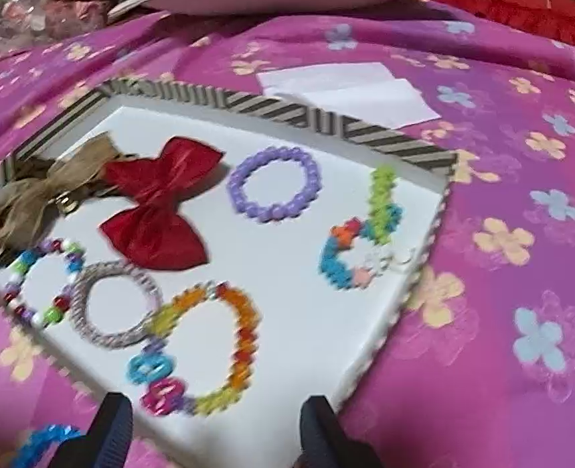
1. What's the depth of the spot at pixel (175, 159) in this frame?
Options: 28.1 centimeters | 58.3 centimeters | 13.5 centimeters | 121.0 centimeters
28.1 centimeters
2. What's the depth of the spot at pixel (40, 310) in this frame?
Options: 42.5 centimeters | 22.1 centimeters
22.1 centimeters
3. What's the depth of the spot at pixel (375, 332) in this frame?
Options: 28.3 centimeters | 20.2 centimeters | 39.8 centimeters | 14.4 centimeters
20.2 centimeters
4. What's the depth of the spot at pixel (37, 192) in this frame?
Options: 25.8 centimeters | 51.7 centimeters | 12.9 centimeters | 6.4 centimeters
25.8 centimeters
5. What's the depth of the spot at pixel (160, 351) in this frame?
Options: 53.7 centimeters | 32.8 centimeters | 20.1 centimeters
20.1 centimeters
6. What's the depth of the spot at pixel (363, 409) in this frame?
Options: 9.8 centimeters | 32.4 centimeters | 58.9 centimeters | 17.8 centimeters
17.8 centimeters
